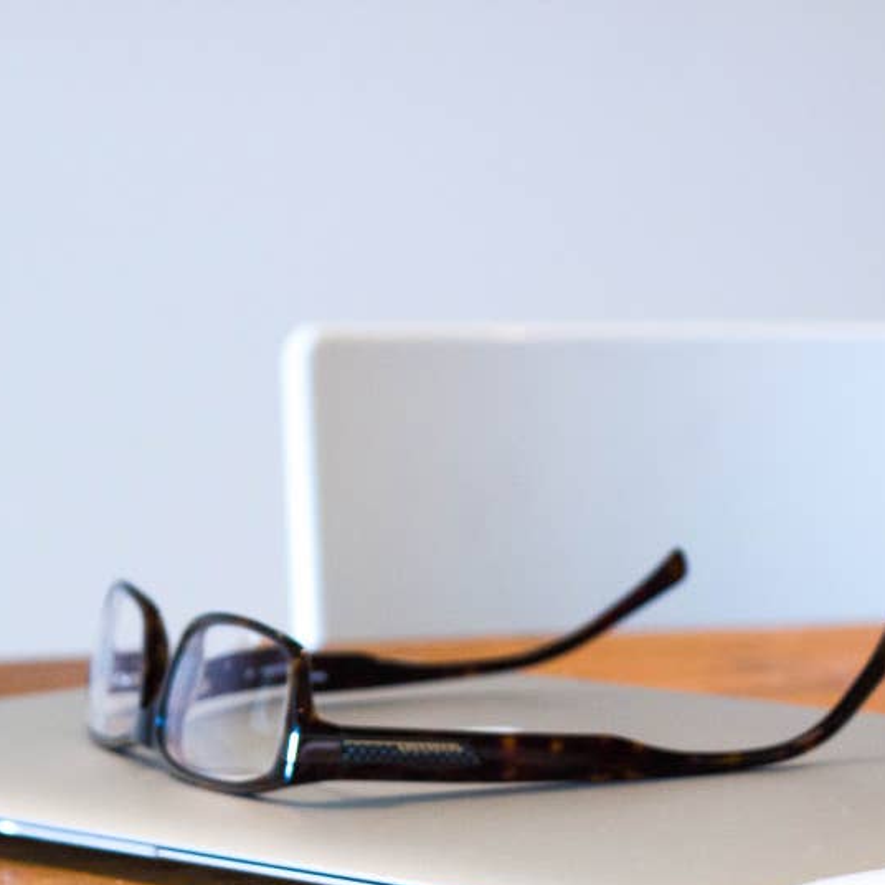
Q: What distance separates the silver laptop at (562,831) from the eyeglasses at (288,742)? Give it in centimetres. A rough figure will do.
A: Roughly 6cm.
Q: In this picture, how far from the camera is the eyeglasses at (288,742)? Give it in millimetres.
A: Around 696mm.
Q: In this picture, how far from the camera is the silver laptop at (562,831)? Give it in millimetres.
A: About 671mm from the camera.
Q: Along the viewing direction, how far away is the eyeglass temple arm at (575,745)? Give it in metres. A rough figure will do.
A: About 0.71m from the camera.
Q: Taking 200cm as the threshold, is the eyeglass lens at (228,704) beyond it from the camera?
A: no
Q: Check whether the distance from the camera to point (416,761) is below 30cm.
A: no
